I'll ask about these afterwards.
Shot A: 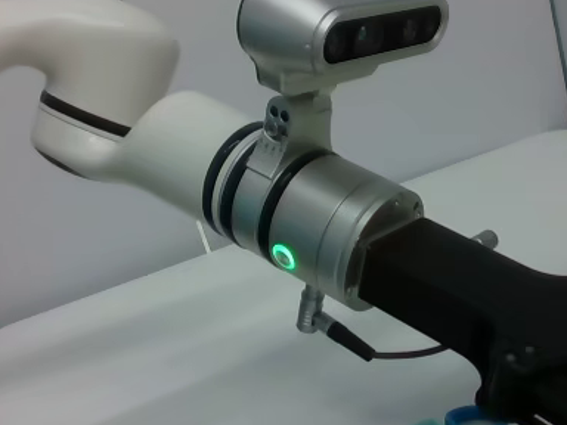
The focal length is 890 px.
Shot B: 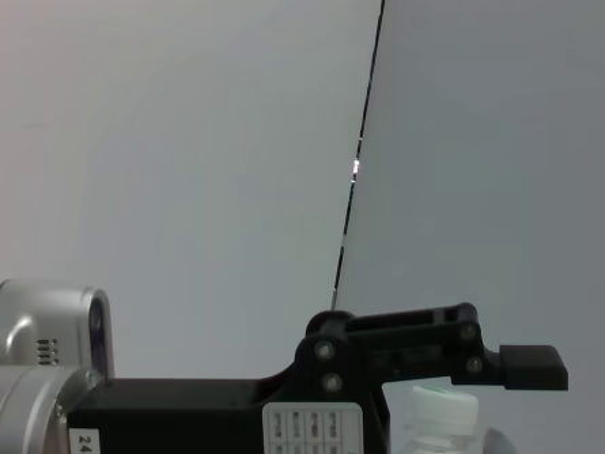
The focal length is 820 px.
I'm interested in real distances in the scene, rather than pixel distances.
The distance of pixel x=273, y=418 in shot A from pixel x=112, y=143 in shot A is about 176 millimeters.
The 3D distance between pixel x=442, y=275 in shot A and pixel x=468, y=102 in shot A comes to 588 millimeters.
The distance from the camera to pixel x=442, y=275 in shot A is 336 millimeters.
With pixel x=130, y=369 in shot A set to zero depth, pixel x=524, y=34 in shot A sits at 262 millimeters.
